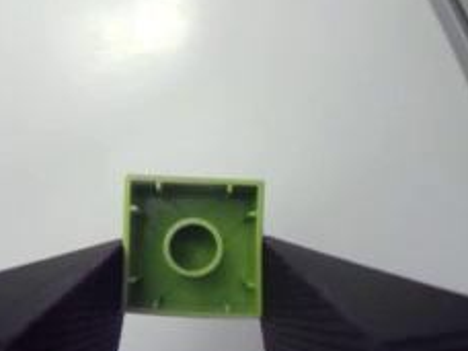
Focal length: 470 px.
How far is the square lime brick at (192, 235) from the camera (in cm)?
11.1
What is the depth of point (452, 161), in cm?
17.2
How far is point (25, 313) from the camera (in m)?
0.054
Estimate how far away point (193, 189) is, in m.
0.105
